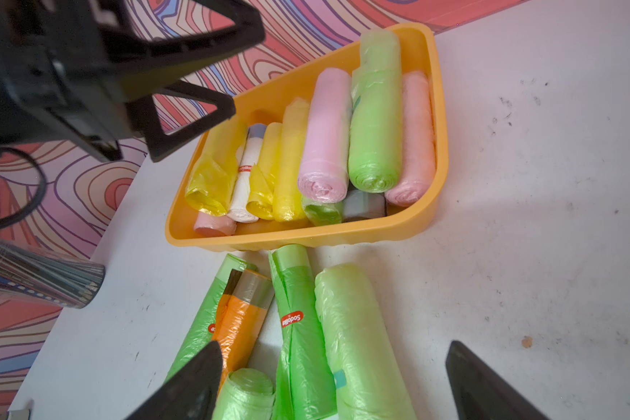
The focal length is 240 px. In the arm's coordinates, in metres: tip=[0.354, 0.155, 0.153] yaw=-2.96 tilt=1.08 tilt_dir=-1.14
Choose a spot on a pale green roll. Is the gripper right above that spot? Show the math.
Pale green roll: pixel (375, 405)
Where the gripper would land: (396, 368)
Error right in the picture ~ -0.014 m
Error up in the picture ~ -0.021 m
Picture right, in the arm's axes = (cos(yaw), sin(yaw)) = (cos(-2.96), sin(-2.96)) = (-0.984, -0.181)
Picture up, in the arm's axes = (-sin(yaw), cos(yaw)) = (0.181, -0.984)
Move = error right * picture right + error up * picture up = -0.014 * (-0.984, -0.181) + (-0.021) * (0.181, -0.984) = (0.010, 0.023) m
Target = tip + move = (0.354, 0.155) + (0.010, 0.023) = (0.364, 0.178) m
Length of the move = sqrt(0.010**2 + 0.023**2) = 0.025 m
Lined up (within 0.02 m)? 0.025 >= 0.02, so no
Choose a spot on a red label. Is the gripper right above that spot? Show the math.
Red label: pixel (295, 317)
Where the gripper would land: (396, 368)
Error right in the picture ~ -0.085 m
Error up in the picture ~ 0.039 m
Picture right, in the arm's axes = (cos(yaw), sin(yaw)) = (cos(-2.96), sin(-2.96)) = (-0.984, -0.181)
Picture up, in the arm's axes = (-sin(yaw), cos(yaw)) = (0.181, -0.984)
Move = error right * picture right + error up * picture up = -0.085 * (-0.984, -0.181) + 0.039 * (0.181, -0.984) = (0.091, -0.023) m
Target = tip + move = (0.354, 0.155) + (0.091, -0.023) = (0.445, 0.132) m
Length of the move = sqrt(0.091**2 + (-0.023)**2) = 0.094 m
Lined up (within 0.02 m)? 0.094 >= 0.02, so no
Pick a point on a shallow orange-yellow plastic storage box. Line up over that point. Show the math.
Shallow orange-yellow plastic storage box: pixel (262, 103)
Where the gripper would land: (396, 368)
Error right in the picture ~ -0.166 m
Error up in the picture ~ 0.352 m
Picture right, in the arm's axes = (cos(yaw), sin(yaw)) = (cos(-2.96), sin(-2.96)) = (-0.984, -0.181)
Picture up, in the arm's axes = (-sin(yaw), cos(yaw)) = (0.181, -0.984)
Move = error right * picture right + error up * picture up = -0.166 * (-0.984, -0.181) + 0.352 * (0.181, -0.984) = (0.227, -0.316) m
Target = tip + move = (0.354, 0.155) + (0.227, -0.316) = (0.581, -0.161) m
Length of the move = sqrt(0.227**2 + (-0.316)**2) = 0.389 m
Already lined up (within 0.02 m)? 0.389 >= 0.02, so no
